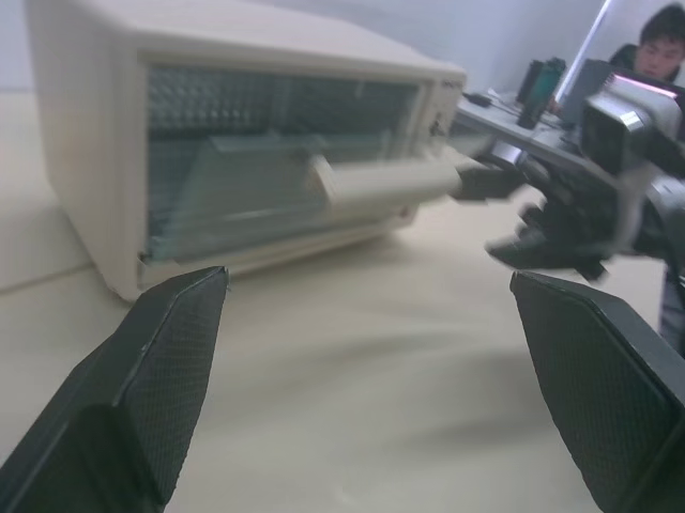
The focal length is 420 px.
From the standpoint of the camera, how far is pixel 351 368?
292 millimetres

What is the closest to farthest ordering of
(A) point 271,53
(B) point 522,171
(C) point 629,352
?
1. (C) point 629,352
2. (A) point 271,53
3. (B) point 522,171

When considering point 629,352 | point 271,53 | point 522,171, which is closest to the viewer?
point 629,352

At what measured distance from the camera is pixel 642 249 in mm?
310

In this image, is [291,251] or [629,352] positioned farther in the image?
[291,251]

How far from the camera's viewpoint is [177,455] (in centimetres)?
7.1

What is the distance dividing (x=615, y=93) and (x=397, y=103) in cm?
16.9

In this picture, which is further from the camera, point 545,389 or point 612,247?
point 612,247

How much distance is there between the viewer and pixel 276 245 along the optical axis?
0.337m

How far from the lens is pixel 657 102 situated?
0.247 metres

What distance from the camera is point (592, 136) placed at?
0.265m

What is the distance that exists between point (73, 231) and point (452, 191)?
0.993 feet

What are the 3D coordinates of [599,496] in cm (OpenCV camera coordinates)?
(4.2, 3.9, 6.8)

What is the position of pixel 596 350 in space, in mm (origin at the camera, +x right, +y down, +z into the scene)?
(43, 15, 70)

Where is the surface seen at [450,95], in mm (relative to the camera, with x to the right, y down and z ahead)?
(95, -144, 371)

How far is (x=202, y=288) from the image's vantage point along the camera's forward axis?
8.5cm

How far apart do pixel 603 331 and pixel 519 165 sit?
299 millimetres

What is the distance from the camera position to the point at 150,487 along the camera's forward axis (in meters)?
0.065

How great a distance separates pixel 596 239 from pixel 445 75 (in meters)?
0.174

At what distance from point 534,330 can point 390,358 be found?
0.746ft

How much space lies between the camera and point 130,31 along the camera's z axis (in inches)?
7.53

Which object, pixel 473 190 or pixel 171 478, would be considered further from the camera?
pixel 473 190

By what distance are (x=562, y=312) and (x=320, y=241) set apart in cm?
30.0
